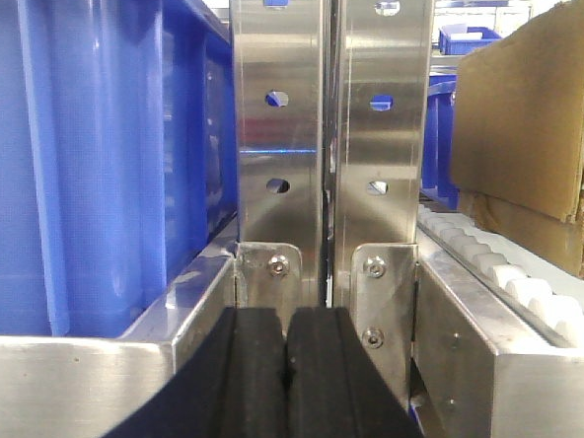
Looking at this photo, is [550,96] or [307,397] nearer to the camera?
[307,397]

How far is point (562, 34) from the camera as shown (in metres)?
0.305

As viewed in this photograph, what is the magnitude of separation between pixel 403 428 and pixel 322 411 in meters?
0.012

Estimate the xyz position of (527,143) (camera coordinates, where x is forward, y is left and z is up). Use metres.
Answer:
(0.367, -0.174, 0.056)

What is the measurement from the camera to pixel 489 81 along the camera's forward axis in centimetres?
47.1

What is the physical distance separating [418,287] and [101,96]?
7.73 inches

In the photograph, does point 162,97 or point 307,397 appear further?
point 162,97

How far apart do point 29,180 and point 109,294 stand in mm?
62

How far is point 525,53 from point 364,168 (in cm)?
19.9

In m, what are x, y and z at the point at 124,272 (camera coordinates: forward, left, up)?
(0.228, 0.079, -0.025)

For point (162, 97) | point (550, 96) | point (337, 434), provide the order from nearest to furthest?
1. point (337, 434)
2. point (162, 97)
3. point (550, 96)

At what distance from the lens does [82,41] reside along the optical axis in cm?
19.4

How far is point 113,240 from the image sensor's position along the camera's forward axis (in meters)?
0.220

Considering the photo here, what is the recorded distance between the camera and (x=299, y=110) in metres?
0.263

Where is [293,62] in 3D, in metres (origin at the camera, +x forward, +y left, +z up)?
(0.253, -0.001, 0.082)

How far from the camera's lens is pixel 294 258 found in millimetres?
289

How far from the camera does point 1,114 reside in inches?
7.64

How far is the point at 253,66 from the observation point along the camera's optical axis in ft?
0.832

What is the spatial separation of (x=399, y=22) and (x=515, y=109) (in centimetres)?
19.6

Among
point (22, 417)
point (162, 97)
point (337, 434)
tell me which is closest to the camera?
point (337, 434)

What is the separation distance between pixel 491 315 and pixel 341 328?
14.5cm

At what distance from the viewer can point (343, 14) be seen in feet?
0.809
